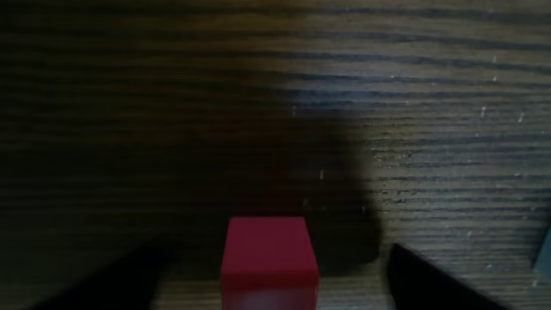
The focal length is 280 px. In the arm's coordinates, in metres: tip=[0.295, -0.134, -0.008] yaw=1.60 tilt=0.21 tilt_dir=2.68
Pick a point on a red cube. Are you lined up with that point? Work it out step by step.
Red cube: pixel (269, 263)
Where the gripper would land: (269, 250)
Offset right in the image ≈ -0.001 m
Offset up in the image ≈ 0.013 m (measured parallel to the ground, though from here the point appears below the landing spot)
Image right, in the arm's axes = (cos(yaw), sin(yaw)) = (cos(1.60), sin(1.60)) = (-0.029, 1.000)
Image up, in the arm's axes = (-sin(yaw), cos(yaw)) = (-1.000, -0.029)
Move = offset right · image right + offset up · image up = -0.001 · (-0.029, 1.000) + 0.013 · (-1.000, -0.029) = (-0.013, -0.001) m
Target = tip + move = (0.295, -0.134) + (-0.013, -0.001) = (0.282, -0.135) m
Length of the move = √((-0.013)² + (-0.001)²) = 0.013 m
Lined up (within 0.02 m)? 0.013 < 0.02, so yes
